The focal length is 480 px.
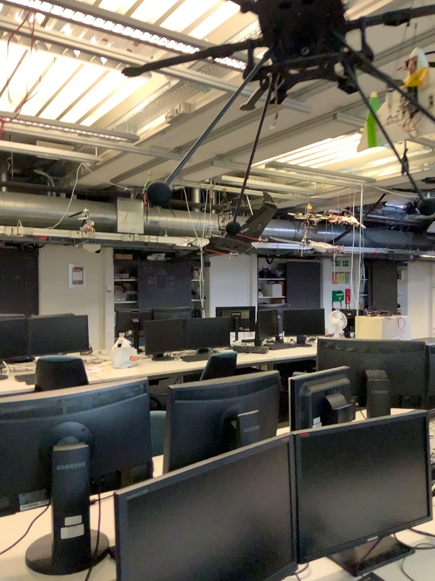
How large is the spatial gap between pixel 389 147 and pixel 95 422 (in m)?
1.33

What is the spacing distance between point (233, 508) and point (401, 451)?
0.67 metres

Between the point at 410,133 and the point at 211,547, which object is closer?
the point at 211,547

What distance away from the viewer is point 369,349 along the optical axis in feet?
8.24

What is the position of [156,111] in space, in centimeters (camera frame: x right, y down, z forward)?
(-54, -153, 418)

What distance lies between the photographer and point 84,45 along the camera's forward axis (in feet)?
8.18

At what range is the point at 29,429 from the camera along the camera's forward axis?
4.75 feet

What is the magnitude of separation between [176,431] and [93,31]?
200 centimetres

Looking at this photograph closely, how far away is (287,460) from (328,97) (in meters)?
2.68

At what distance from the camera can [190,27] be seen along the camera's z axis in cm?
288

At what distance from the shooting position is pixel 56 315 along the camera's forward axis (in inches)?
186

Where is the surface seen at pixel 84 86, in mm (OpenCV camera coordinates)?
(-1095, -1646, 3928)

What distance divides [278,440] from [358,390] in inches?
46.4

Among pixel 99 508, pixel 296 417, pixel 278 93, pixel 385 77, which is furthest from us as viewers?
pixel 296 417

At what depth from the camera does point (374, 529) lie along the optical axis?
1.51 metres

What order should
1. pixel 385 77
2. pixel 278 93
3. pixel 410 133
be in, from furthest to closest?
pixel 410 133
pixel 278 93
pixel 385 77

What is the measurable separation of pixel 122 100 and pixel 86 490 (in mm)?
3450

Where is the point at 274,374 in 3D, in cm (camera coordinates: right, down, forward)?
(23, 36, 203)

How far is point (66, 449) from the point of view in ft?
4.56

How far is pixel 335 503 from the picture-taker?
1.43 m

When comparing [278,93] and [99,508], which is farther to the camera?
[99,508]

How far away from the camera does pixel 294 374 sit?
6.72ft

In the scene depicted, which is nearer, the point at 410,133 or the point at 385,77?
the point at 385,77
